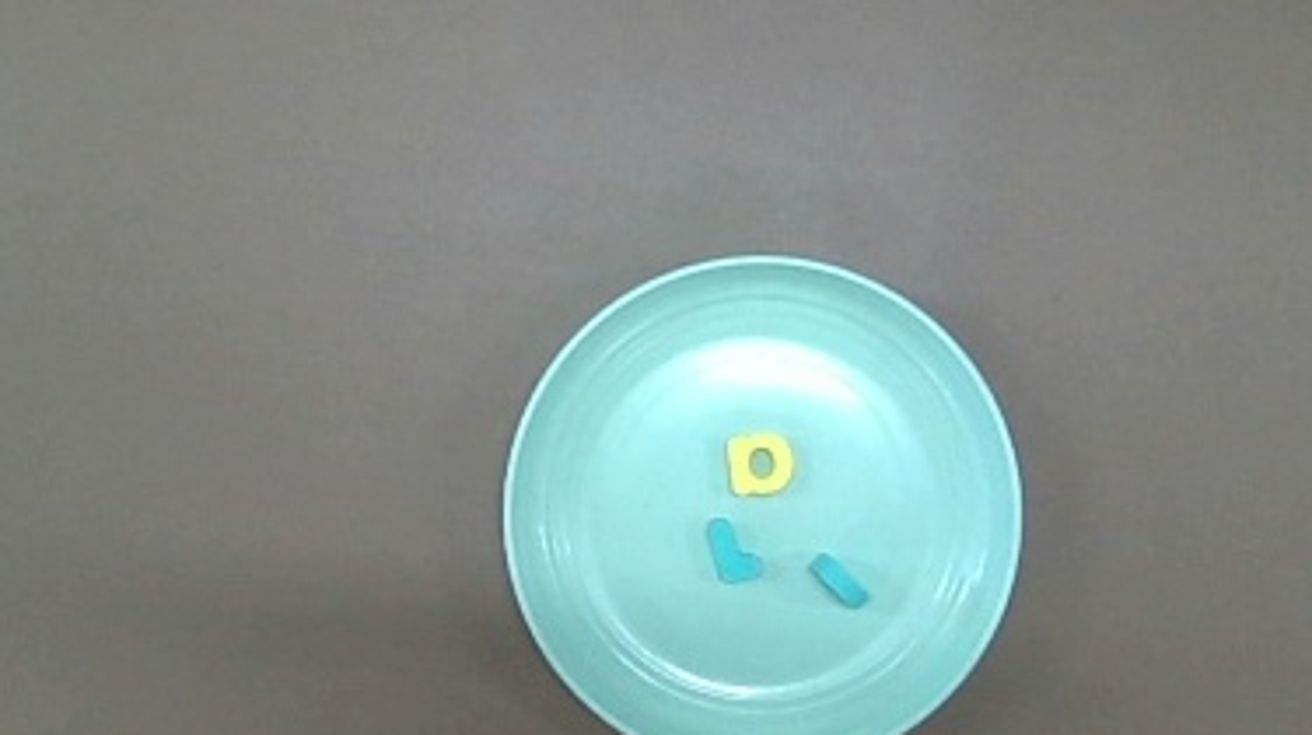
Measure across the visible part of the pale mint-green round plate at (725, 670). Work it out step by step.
Real size ≈ 19.8 cm
Opposite edges: (505, 514), (1019, 514)
Size in pixels = 1019 − 505 = 514 px
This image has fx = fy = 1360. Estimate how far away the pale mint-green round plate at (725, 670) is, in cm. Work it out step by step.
Depth = focal length × real size / size in pixels = 1360 × 19.8 / 514 = 52.4 cm
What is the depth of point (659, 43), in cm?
54.7
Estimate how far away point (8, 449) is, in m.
0.550
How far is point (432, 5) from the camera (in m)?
0.549
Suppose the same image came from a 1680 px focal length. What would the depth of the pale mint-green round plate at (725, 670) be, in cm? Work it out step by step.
Depth = focal length × real size / size in pixels = 1680 × 19.8 / 514 = 64.7 cm
